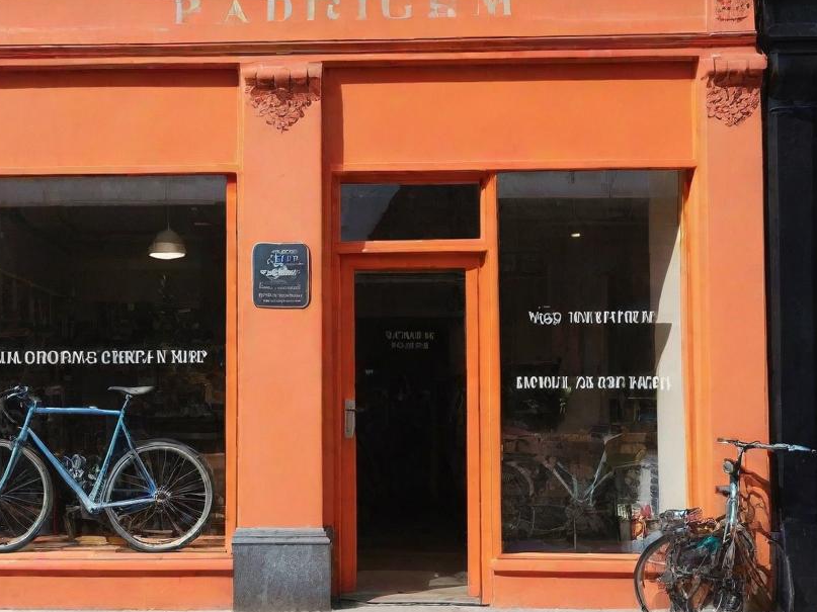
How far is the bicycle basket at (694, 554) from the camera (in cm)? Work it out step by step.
Edges: (671, 554), (719, 554)
Actual span ≈ 32.3 cm
Apparent span = 719 - 671 = 48 px
Focal length ≈ 1070 px
Depth = focal length · actual span / apparent span = 1070 · 32.3 / 48 = 720.0 cm
